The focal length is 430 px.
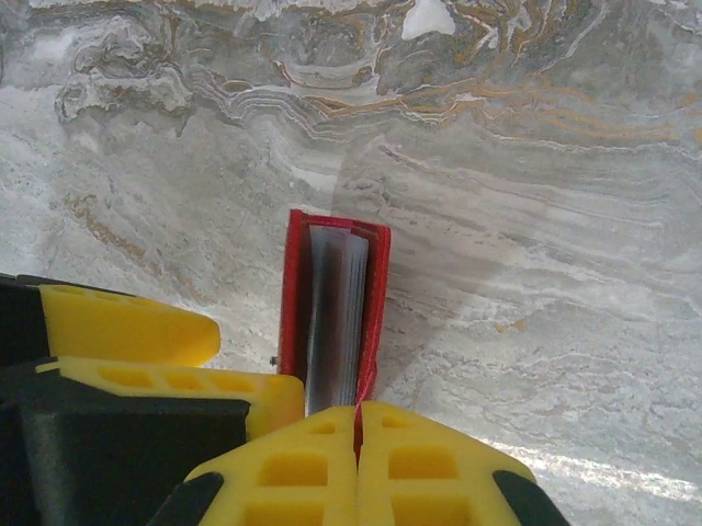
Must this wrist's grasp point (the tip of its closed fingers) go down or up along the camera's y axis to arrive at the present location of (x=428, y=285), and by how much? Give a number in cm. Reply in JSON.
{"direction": "up", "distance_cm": 2.6}

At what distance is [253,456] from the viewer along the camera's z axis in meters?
0.069

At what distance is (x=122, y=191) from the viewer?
9.45 inches

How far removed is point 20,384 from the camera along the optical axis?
73 mm

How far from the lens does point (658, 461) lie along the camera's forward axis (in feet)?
0.493

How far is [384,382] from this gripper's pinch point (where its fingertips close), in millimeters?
96

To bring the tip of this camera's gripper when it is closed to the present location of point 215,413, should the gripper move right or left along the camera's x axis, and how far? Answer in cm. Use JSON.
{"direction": "left", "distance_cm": 2.7}

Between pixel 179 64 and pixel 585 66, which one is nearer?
pixel 585 66

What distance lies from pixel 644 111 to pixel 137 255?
0.800ft

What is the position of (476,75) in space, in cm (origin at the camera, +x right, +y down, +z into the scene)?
(4.8, -7.3, 16.6)

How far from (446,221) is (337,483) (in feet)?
0.423

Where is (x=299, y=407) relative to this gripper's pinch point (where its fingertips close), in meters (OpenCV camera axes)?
(-0.015, 0.002, 0.018)

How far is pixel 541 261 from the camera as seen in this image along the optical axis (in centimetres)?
16.1

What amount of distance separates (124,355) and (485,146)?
0.156 m

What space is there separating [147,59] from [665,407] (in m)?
0.283

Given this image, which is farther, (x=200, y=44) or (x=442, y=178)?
(x=200, y=44)

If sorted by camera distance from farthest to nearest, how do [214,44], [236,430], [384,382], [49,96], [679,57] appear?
[49,96] → [214,44] → [384,382] → [679,57] → [236,430]

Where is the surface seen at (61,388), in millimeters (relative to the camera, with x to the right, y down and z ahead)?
(-50, 22, 73)

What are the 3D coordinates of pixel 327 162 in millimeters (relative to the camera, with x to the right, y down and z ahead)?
(-11, -45, 192)

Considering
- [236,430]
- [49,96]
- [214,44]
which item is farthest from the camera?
[49,96]

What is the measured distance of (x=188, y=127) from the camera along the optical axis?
0.220 m

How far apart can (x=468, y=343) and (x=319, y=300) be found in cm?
6.3

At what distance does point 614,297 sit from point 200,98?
206 millimetres

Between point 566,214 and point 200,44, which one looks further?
point 200,44

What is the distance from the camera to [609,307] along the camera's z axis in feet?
0.503

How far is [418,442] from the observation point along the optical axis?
7.2 centimetres

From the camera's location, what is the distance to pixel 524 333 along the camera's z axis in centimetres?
16.5
